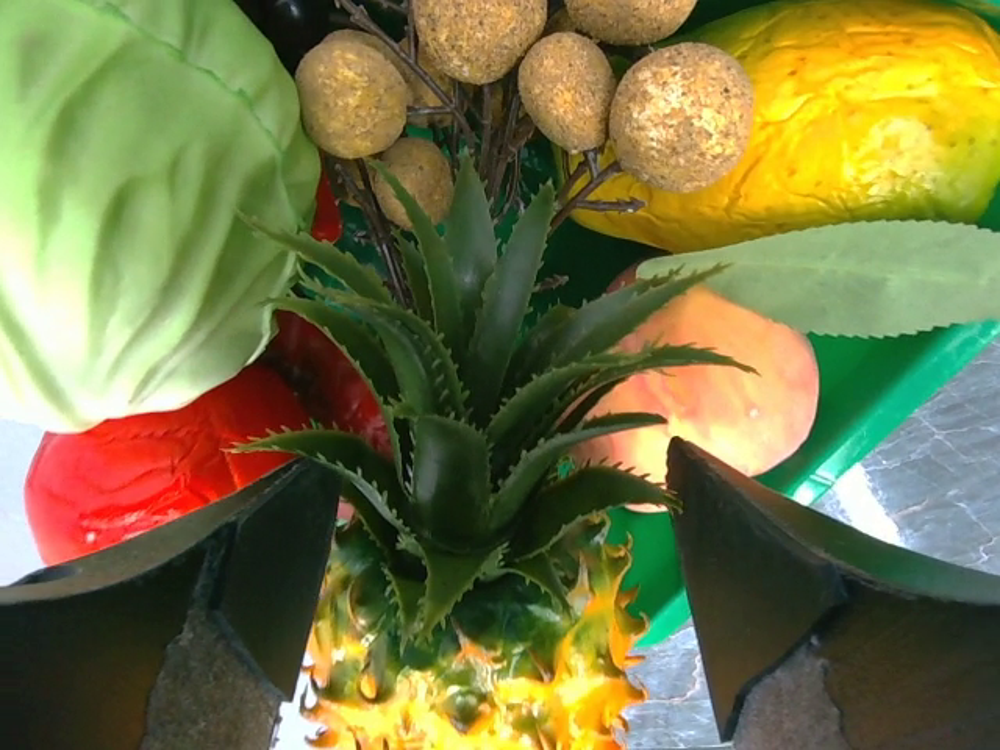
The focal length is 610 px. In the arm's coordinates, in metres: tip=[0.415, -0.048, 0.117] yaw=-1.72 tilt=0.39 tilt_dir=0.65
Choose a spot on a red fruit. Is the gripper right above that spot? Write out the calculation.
Red fruit: pixel (142, 471)
Spot straight below the gripper: (502, 454)
Error right in the picture: about -0.083 m
Error up in the picture: about -0.003 m
Picture right, in the arm's axes = (cos(yaw), sin(yaw)) = (cos(-1.72), sin(-1.72)) = (-0.149, -0.989)
Picture up, in the arm's axes = (-sin(yaw), cos(yaw)) = (0.989, -0.149)
Move = error right * picture right + error up * picture up = -0.083 * (-0.149, -0.989) + (-0.003) * (0.989, -0.149) = (0.009, 0.083) m
New position = tip + move = (0.415, -0.048) + (0.009, 0.083) = (0.424, 0.035) m
Length of the move = sqrt(0.009^2 + 0.083^2) = 0.083 m
Lined up (within 0.02 m)? 0.083 >= 0.02, so no
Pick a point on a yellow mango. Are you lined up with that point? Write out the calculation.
Yellow mango: pixel (844, 127)
Spot straight below the gripper: (502, 454)
Error right in the picture: about 0.062 m
Error up in the picture: about 0.072 m
Picture right, in the arm's axes = (cos(yaw), sin(yaw)) = (cos(-1.72), sin(-1.72)) = (-0.149, -0.989)
Picture up, in the arm's axes = (-sin(yaw), cos(yaw)) = (0.989, -0.149)
Move = error right * picture right + error up * picture up = 0.062 * (-0.149, -0.989) + 0.072 * (0.989, -0.149) = (0.062, -0.072) m
New position = tip + move = (0.415, -0.048) + (0.062, -0.072) = (0.477, -0.120) m
Length of the move = sqrt(0.062^2 + (-0.072)^2) = 0.095 m
Lined up (within 0.02 m)? 0.095 >= 0.02, so no
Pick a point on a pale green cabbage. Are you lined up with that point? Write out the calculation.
Pale green cabbage: pixel (127, 205)
Spot straight below the gripper: (502, 454)
Error right in the picture: about -0.050 m
Error up in the picture: about 0.069 m
Picture right, in the arm's axes = (cos(yaw), sin(yaw)) = (cos(-1.72), sin(-1.72)) = (-0.149, -0.989)
Picture up, in the arm's axes = (-sin(yaw), cos(yaw)) = (0.989, -0.149)
Move = error right * picture right + error up * picture up = -0.050 * (-0.149, -0.989) + 0.069 * (0.989, -0.149) = (0.076, 0.039) m
New position = tip + move = (0.415, -0.048) + (0.076, 0.039) = (0.491, -0.009) m
Length of the move = sqrt(0.076^2 + 0.039^2) = 0.085 m
Lined up (within 0.02 m)? 0.085 >= 0.02, so no
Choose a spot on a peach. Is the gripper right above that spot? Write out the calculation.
Peach: pixel (727, 399)
Spot straight below the gripper: (502, 454)
Error right in the picture: about 0.052 m
Error up in the picture: about 0.006 m
Picture right, in the arm's axes = (cos(yaw), sin(yaw)) = (cos(-1.72), sin(-1.72)) = (-0.149, -0.989)
Picture up, in the arm's axes = (-sin(yaw), cos(yaw)) = (0.989, -0.149)
Move = error right * picture right + error up * picture up = 0.052 * (-0.149, -0.989) + 0.006 * (0.989, -0.149) = (-0.002, -0.052) m
New position = tip + move = (0.415, -0.048) + (-0.002, -0.052) = (0.413, -0.100) m
Length of the move = sqrt((-0.002)^2 + (-0.052)^2) = 0.052 m
Lined up (within 0.02 m)? 0.052 >= 0.02, so no
